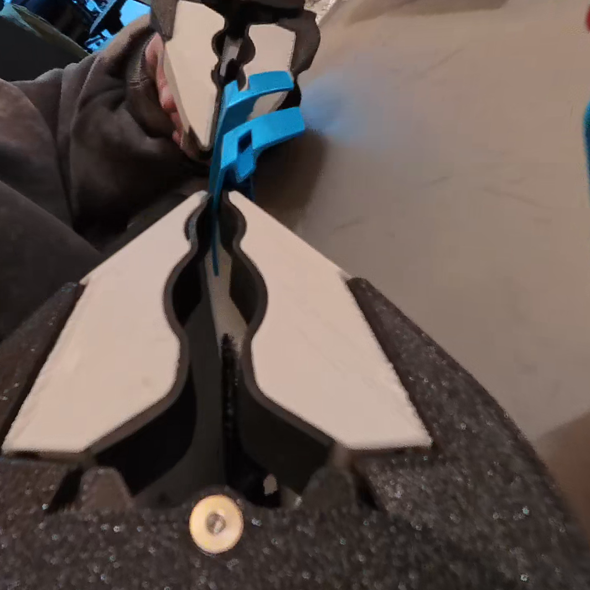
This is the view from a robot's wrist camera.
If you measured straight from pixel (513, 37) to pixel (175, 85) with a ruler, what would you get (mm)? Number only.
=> 175
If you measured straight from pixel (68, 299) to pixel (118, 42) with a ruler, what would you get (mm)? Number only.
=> 305
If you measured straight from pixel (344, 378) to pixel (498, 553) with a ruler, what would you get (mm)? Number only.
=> 28
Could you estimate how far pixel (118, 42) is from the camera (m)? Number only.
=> 0.301
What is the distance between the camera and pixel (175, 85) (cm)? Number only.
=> 17.6
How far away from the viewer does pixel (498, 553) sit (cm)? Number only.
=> 6.2
